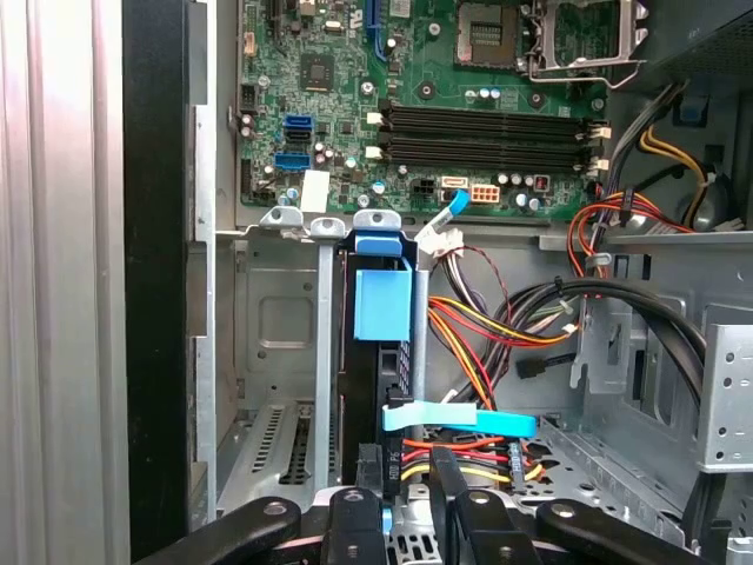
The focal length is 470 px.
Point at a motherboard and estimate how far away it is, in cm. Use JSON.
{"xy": [395, 105], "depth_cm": 30.3}
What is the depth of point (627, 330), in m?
0.288
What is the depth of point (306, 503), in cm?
19.4
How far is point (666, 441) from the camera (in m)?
0.253
